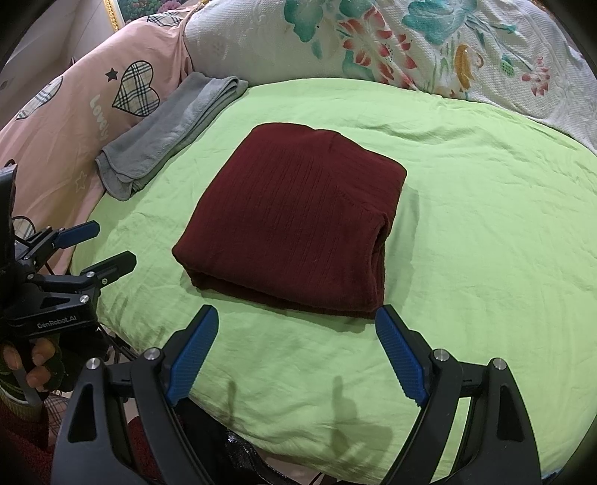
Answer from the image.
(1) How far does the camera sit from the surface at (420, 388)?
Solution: ~2.4 inches.
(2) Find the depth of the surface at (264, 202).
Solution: ~9.3 inches.
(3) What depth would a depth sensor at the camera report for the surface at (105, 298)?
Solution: ~11.6 inches.
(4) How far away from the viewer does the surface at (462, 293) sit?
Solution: ~7.2 inches.
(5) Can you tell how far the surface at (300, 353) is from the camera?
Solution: ~8.0 inches.
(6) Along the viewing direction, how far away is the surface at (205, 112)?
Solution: ~21.1 inches.
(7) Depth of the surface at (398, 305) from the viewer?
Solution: ~8.1 inches.
